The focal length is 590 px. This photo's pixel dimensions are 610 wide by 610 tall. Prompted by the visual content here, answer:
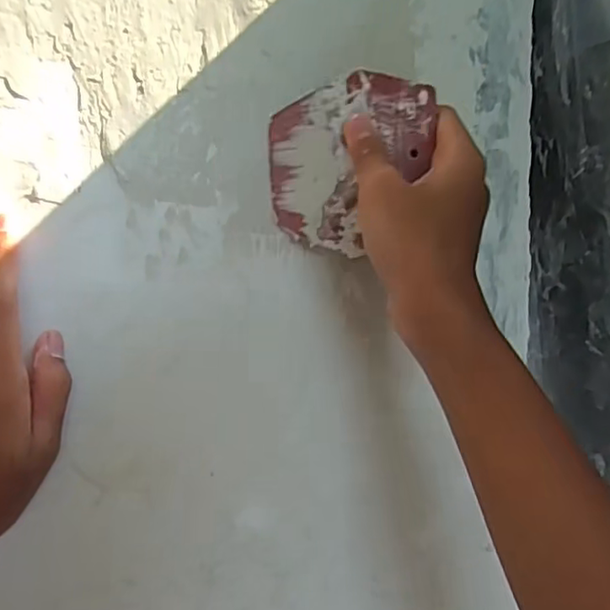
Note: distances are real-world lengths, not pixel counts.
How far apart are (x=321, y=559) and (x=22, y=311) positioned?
23.9cm

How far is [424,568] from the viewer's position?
16.13 inches

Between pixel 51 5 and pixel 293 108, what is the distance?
0.434 feet

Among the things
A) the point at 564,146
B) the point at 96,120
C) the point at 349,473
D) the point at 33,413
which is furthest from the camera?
the point at 564,146

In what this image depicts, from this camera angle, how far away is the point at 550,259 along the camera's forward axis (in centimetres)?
46.6

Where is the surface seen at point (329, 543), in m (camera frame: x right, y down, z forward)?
(0.016, 0.157, 0.377)

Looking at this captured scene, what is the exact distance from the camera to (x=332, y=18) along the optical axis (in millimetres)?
358

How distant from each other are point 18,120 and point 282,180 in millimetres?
141

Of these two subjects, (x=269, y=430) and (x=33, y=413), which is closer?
(x=33, y=413)

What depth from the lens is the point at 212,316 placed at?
1.124ft

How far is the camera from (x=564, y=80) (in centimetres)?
42.2

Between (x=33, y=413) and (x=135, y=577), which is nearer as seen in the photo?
(x=33, y=413)

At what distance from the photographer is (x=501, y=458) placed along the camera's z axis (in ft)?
0.863

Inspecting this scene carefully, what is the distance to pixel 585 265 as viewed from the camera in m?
0.443

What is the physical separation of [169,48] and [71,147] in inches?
2.98

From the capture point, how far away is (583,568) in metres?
0.231

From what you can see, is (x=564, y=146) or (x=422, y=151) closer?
(x=422, y=151)

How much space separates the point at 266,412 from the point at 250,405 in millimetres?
11

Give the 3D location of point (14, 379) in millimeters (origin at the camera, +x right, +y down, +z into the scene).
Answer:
(-138, 36, 273)

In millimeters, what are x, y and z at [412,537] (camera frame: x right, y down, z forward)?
(75, 164, 405)

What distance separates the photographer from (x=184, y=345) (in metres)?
0.338

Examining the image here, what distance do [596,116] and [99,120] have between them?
0.319 meters

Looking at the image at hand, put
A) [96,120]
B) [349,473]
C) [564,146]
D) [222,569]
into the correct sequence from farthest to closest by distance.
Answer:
[564,146], [349,473], [222,569], [96,120]
